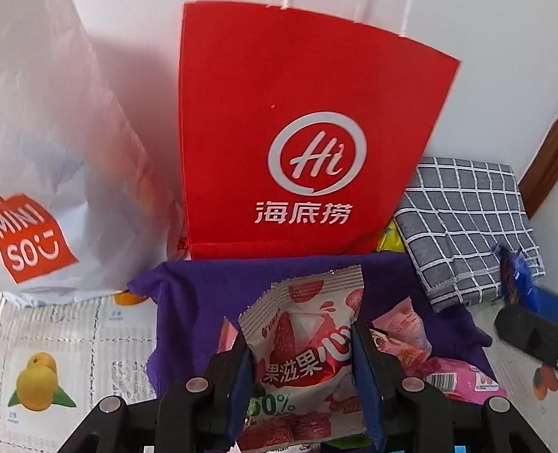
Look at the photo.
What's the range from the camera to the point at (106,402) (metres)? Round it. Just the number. 0.06
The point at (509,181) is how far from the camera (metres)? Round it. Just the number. 0.44
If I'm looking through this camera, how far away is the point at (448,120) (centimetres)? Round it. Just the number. 38
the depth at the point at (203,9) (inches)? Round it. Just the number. 6
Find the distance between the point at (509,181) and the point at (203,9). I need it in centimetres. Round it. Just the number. 58
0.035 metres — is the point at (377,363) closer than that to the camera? No.
